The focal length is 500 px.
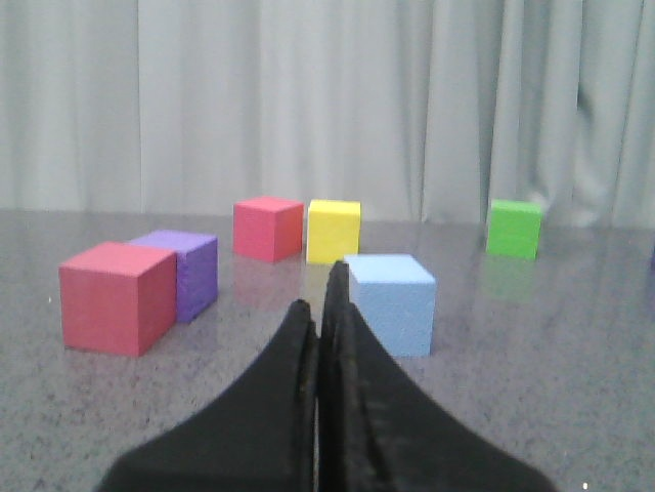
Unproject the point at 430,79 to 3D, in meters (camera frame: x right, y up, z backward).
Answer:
(0.155, 0.218, -0.765)

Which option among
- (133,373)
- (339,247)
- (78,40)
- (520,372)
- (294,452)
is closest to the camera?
(294,452)

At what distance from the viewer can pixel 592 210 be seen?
0.848 m

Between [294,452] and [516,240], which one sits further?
[516,240]

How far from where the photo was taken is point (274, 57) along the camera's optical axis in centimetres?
74.8

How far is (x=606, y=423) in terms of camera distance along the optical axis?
30.9cm

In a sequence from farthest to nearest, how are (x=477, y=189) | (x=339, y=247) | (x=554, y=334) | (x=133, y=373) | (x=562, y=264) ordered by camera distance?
1. (x=477, y=189)
2. (x=562, y=264)
3. (x=339, y=247)
4. (x=554, y=334)
5. (x=133, y=373)

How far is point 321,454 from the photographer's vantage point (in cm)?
8.9

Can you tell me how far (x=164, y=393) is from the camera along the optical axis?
1.044 feet

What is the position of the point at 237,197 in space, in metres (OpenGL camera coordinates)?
(-0.143, 0.041, -0.791)

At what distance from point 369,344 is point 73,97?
0.777 m

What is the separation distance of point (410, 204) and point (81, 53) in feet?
1.763

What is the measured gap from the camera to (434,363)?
37.1 cm

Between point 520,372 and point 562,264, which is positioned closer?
point 520,372

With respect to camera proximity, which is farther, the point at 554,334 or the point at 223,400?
the point at 554,334

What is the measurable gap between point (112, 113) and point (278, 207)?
337 mm

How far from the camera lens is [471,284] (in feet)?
1.776

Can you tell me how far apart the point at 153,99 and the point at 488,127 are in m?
0.516

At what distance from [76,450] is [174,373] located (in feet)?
0.272

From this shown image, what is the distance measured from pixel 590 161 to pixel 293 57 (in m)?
0.510

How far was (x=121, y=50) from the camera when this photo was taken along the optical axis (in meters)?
0.725

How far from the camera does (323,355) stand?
109 mm

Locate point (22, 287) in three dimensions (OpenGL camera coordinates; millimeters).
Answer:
(-287, -60, -474)
